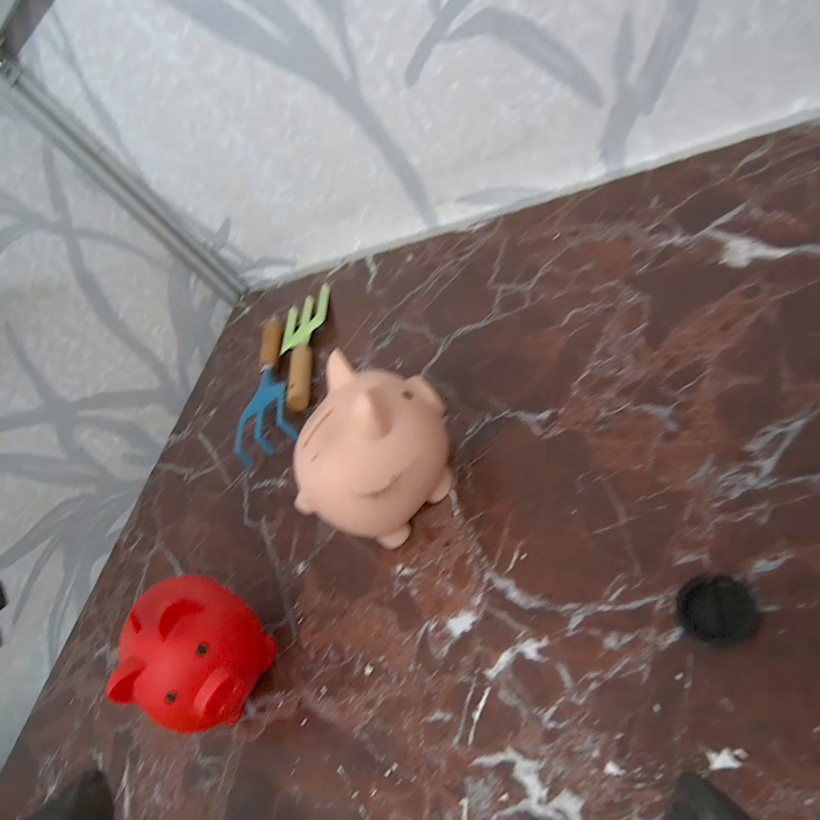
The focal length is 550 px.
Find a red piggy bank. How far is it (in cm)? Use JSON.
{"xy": [197, 651], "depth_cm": 39.3}
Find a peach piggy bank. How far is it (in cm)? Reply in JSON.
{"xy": [371, 452], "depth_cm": 36.8}
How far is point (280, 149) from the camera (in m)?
0.626
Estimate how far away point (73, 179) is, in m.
0.730
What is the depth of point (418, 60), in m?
0.484
